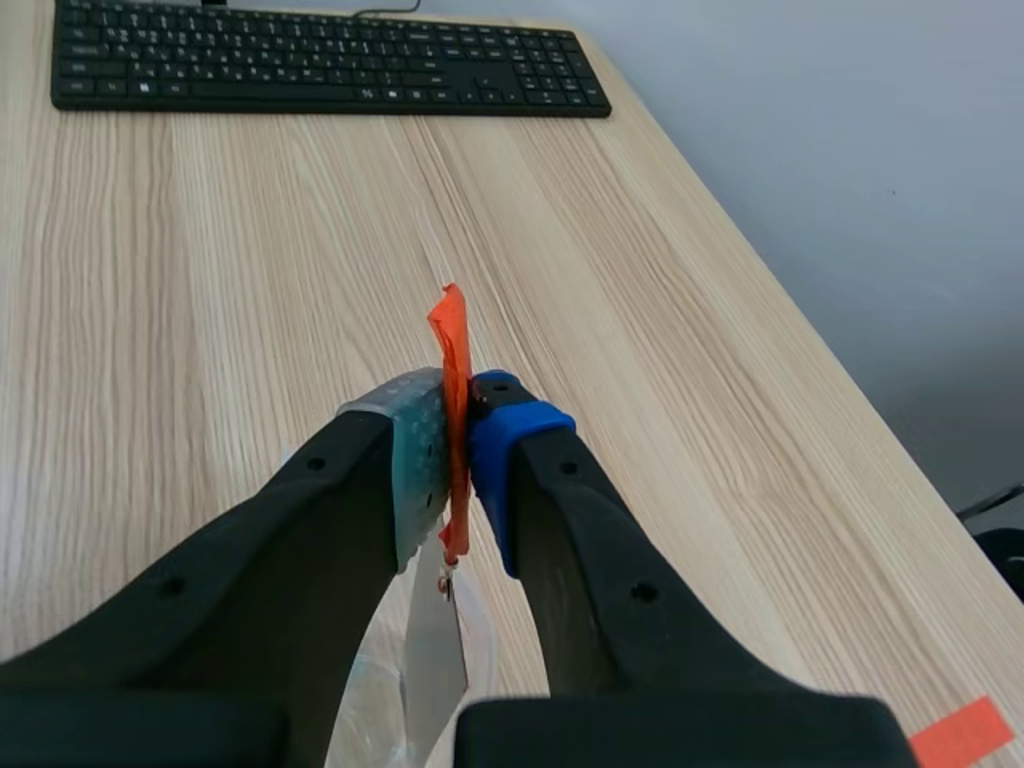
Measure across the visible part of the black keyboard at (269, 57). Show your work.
Actual size ≈ 40.4 cm
Edges: (53, 54), (588, 63)
Size in the image = √((588 − 53)² + (63 − 54)²) = 535 px
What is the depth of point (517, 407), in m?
0.108
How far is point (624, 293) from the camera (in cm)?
42.1
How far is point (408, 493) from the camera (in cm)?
10.9
